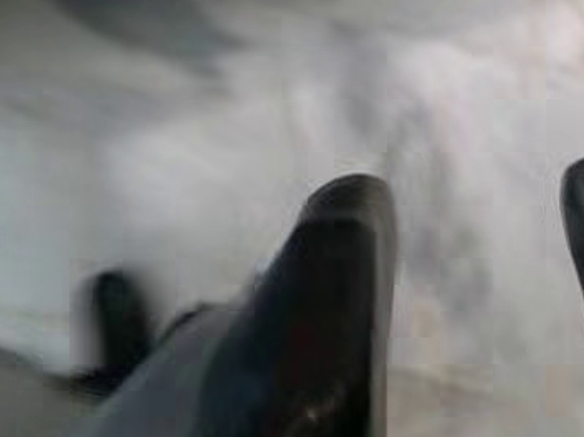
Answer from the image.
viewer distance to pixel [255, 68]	69.7 cm
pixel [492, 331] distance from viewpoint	62.2 cm
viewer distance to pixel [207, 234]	67.5 cm
